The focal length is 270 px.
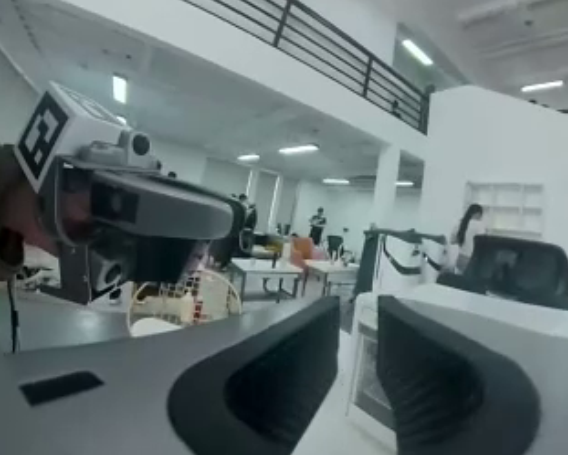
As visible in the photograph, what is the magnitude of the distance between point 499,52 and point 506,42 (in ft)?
0.876

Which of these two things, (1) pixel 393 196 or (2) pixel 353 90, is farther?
(1) pixel 393 196

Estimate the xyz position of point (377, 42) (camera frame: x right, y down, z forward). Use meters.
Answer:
(1.316, -2.794, 3.379)

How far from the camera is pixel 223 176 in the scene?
6410 mm

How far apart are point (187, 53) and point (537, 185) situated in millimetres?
4200

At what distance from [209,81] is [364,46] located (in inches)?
88.44

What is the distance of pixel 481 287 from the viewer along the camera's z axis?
0.691 meters

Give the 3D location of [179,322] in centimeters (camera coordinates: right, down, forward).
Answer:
(-91.4, 83.4, 246.1)

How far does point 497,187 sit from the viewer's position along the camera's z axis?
9.247 ft

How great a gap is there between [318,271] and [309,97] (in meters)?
2.155

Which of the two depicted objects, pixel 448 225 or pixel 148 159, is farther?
pixel 448 225

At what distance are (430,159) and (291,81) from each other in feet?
7.933

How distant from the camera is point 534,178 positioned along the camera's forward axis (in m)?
2.434

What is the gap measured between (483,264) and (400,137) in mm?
3505

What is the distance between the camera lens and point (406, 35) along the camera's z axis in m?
3.740

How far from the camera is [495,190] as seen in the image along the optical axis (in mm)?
2838

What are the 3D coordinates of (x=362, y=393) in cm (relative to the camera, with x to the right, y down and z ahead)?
(12.9, 31.7, 48.4)

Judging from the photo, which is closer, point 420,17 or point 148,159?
point 148,159

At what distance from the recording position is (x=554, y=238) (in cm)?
226.3

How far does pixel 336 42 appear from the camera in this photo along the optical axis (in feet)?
9.649

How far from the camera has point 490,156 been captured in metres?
2.879
